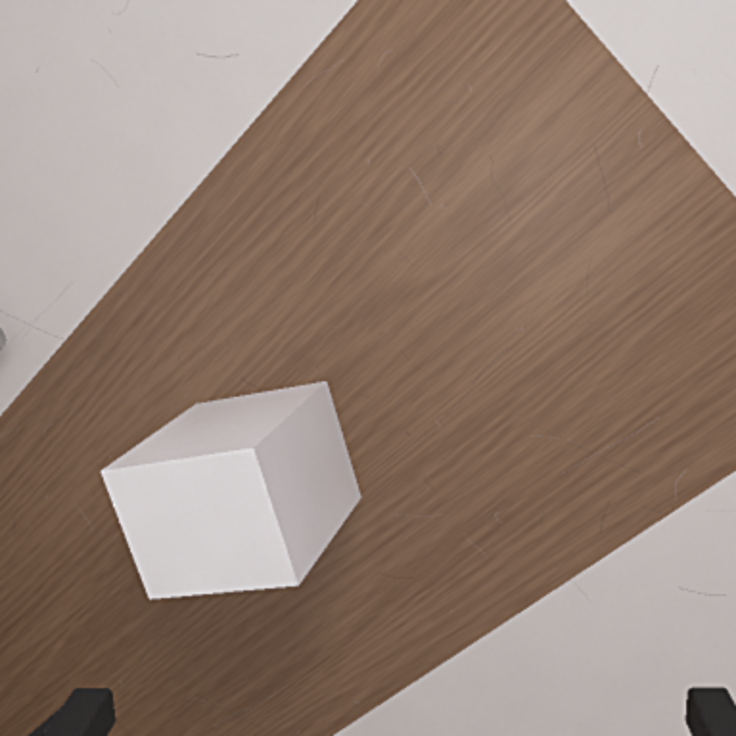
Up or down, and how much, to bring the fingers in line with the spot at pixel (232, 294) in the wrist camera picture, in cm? Up by 4.7 cm.
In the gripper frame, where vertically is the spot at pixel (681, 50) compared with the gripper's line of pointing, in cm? Up by 12.8 cm.
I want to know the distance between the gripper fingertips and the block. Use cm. 13.1 cm.
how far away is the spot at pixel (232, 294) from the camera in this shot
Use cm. 32.1 cm.
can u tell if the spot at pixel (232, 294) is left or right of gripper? Left.
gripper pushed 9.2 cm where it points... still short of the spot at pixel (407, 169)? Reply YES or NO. YES.
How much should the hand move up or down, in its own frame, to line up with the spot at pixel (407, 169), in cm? Up by 9.3 cm.
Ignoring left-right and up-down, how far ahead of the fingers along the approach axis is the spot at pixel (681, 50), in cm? 13.9 cm.
